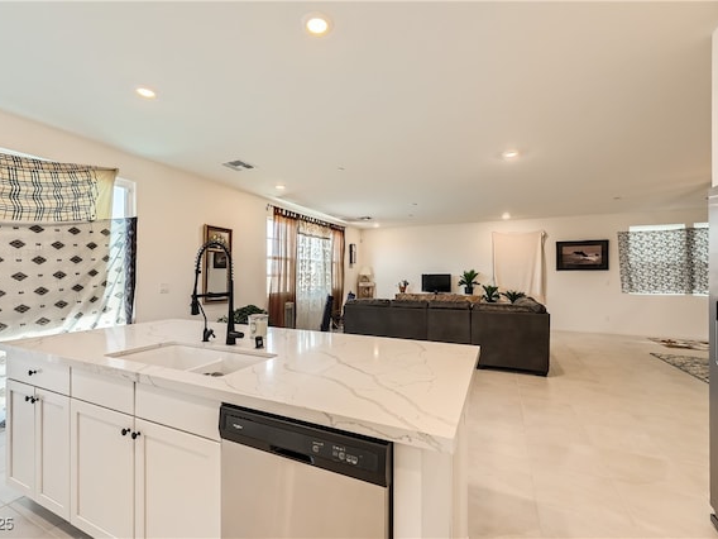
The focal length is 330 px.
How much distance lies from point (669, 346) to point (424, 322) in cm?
452

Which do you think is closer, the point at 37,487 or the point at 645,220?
the point at 37,487

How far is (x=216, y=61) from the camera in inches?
75.2

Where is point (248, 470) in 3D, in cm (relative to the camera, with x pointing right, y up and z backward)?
(-35, -63, -101)

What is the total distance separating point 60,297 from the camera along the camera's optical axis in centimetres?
282

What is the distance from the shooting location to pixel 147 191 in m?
3.56

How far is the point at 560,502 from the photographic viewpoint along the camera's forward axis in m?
1.88

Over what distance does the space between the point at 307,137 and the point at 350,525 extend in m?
2.89

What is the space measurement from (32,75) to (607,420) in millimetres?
5001

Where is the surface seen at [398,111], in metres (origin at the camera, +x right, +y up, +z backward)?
(0.30, 1.22, -2.56)

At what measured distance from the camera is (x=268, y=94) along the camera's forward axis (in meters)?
2.27

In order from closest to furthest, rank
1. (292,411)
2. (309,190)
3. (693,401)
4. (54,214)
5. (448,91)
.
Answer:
(292,411)
(448,91)
(54,214)
(693,401)
(309,190)

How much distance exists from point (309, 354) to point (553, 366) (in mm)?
4253

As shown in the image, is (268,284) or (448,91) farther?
(268,284)

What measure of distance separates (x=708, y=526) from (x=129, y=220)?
4.85 metres

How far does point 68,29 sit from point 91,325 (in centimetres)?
254

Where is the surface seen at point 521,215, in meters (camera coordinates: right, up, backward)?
(3.44, 1.15, -7.12)

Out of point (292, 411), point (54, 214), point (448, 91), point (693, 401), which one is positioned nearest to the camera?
point (292, 411)

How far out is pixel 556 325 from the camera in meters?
7.33

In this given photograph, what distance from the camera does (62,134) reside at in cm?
283

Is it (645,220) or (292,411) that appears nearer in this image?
(292,411)

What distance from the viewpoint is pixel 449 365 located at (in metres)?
1.42

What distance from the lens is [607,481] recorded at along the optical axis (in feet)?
6.82
